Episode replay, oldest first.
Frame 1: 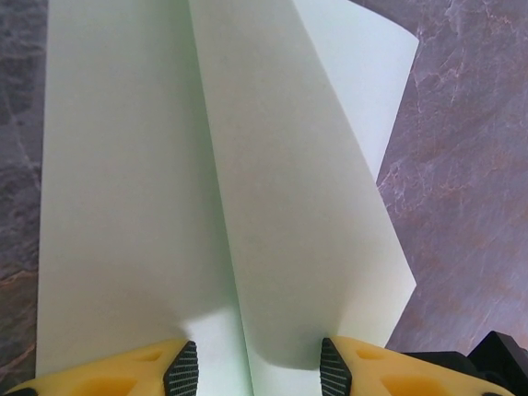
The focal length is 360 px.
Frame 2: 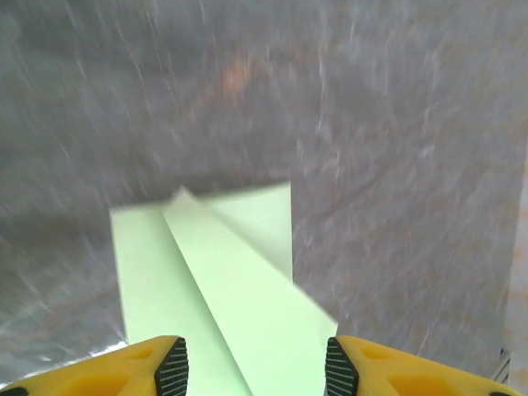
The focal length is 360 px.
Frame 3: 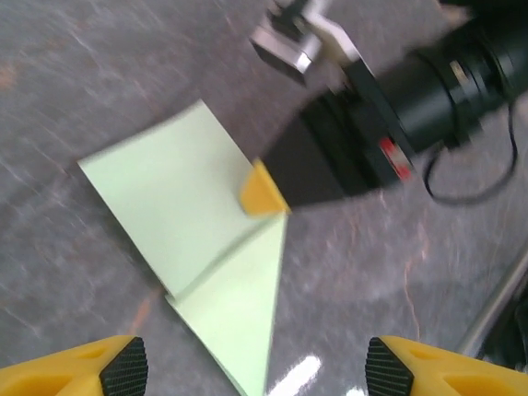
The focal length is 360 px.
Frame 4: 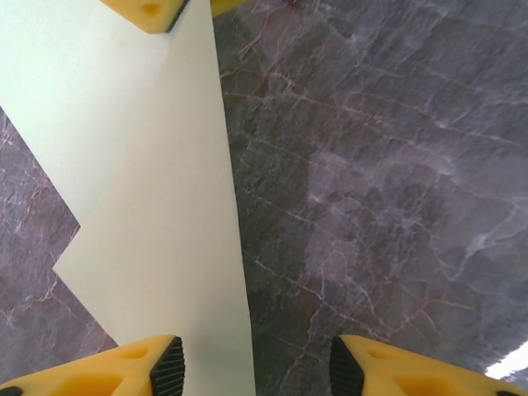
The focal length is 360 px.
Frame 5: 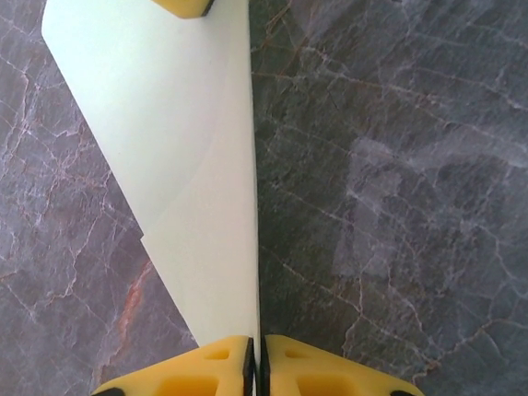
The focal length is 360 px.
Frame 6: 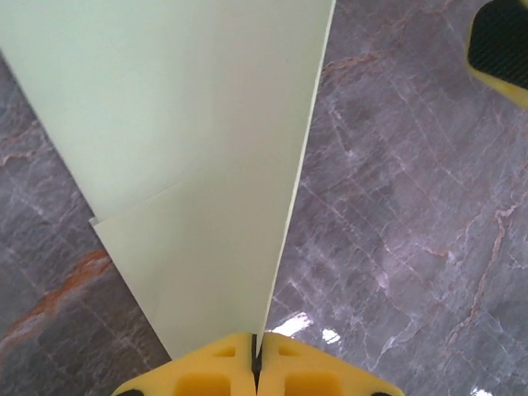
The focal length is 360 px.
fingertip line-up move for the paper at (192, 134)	Left by 2cm, up by 5cm.
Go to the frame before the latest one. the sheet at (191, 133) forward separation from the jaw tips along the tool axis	4cm.
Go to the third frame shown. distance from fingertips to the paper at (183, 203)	17cm.
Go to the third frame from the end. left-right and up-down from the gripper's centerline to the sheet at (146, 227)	Left by 4cm, up by 1cm.
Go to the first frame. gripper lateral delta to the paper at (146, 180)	Left by 2cm.
